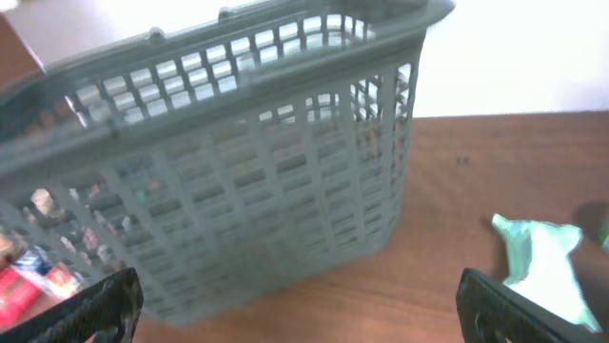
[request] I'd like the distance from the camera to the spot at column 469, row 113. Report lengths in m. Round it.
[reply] 0.60
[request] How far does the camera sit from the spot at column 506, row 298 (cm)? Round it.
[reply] 7
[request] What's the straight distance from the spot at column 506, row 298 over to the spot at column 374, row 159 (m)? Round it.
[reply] 0.21
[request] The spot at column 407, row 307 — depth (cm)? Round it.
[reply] 33
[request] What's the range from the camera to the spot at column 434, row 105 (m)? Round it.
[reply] 0.61
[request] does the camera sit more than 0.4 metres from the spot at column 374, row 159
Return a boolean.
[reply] False
